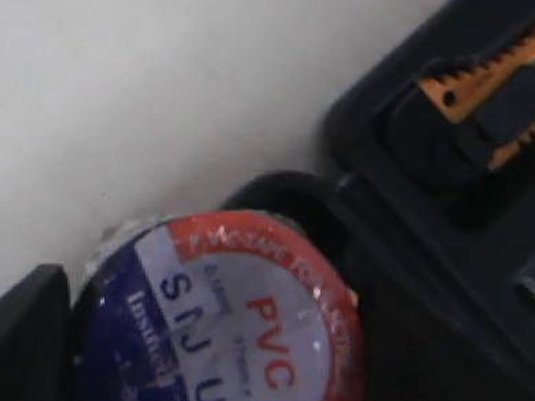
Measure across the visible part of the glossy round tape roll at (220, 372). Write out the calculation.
True size ~ 4.4 cm
Opposite edges: (76, 360), (361, 360)
Size in the image = 361 - 76 = 285 px
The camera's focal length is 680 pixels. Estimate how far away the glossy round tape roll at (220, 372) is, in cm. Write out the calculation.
Distance = focal length * true size / size in the image = 680 * 4.4 / 285 = 10.5 cm
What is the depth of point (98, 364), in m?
0.103
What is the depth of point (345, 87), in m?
0.197
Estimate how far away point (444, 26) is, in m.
0.187
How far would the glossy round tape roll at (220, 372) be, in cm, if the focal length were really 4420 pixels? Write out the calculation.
Distance = focal length * true size / size in the image = 4420 * 4.4 / 285 = 68.2 cm
